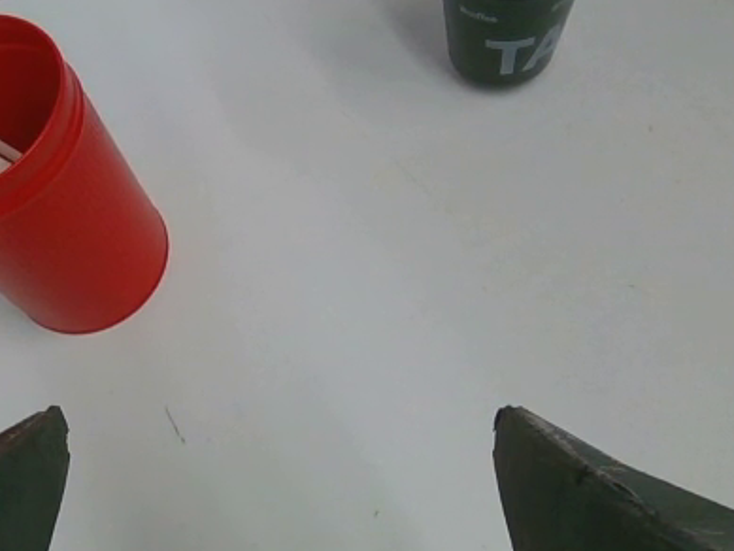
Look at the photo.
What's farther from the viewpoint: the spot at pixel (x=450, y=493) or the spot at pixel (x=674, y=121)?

The spot at pixel (x=674, y=121)

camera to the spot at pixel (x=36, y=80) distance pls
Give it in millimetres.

Around 379 millimeters

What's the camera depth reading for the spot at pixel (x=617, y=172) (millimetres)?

Around 465 millimeters

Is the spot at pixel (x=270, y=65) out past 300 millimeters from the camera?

Yes

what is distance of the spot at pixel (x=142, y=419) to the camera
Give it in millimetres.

Around 413 millimeters

